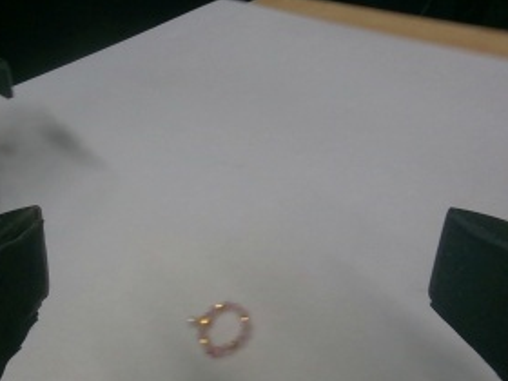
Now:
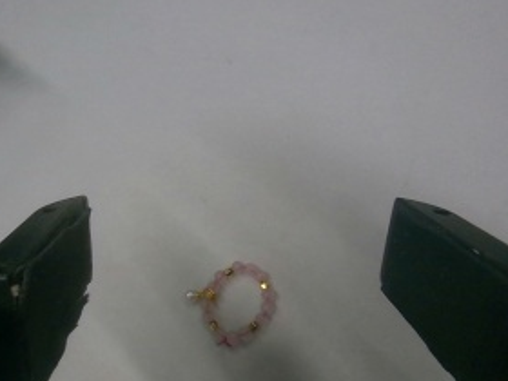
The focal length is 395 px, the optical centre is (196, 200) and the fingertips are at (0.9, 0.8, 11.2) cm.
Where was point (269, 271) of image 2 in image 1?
[250, 309]
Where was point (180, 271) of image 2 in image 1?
[185, 303]
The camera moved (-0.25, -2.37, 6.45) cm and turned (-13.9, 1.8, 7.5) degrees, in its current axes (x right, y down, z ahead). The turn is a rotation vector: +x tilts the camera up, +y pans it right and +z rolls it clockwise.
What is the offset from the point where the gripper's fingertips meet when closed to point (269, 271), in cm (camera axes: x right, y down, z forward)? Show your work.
Match in image 1: (250, 309)
Lens distortion: small
With the camera's turn undone = (250, 309) rotated by (13.9, -1.8, -7.5) degrees = (243, 204)
Parallax in y = 204 − 271 = -67 px
Pixels from centre = 204 − 200 = 4 px
Depth = (focal length × move down − pixels from centre × move ahead) / parallax = (395 × (-2.37) − 4 × 6.45) / (-67) = (-936.15 − 25.8) / (-67) = -961.95 / (-67) = 14.4 cm
Right of the camera = (x − centre x) × depth / focal length = (269 − 196) × 14.4 / 395 = 2.7 cm
Down from the camera = (y − centre y) × depth / focal length = (271 − 200) × 14.4 / 395 = 2.6 cm
From the fingertips = (right, down, depth) − fingertips = (2.7, 2.6, 14.4) − (0.9, 0.8, 11.2) = (1.8, 1.8, 3.2) cm
Would the fingertips close on that exact spot? no
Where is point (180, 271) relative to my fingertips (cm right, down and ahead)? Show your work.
Match in image 1: (185, 303)
Lens distortion: small
With the camera's turn undone = (185, 303) rotated by (13.9, -1.8, -7.5) degrees = (180, 207)
Parallax in y = 207 − 271 = -64 px
Pixels from centre = 207 − 200 = 7 px
Depth = (focal length × move down − pixels from centre × move ahead) / parallax = (395 × (-2.37) − 7 × 6.45) / (-64) = (-936.15 − 45.15) / (-64) = -981.3 / (-64) = 15.3 cm
Right of the camera = (x − centre x) × depth / focal length = (180 − 196) × 15.3 / 395 = -0.6 cm
Down from the camera = (y − centre y) × depth / focal length = (271 − 200) × 15.3 / 395 = 2.8 cm
From the fingertips = (right, down, depth) − fingertips = (-0.6, 2.8, 15.3) − (0.9, 0.8, 11.2) = (-1.5, 2.0, 4.1) cm
Would the fingertips close on that exact spot? no
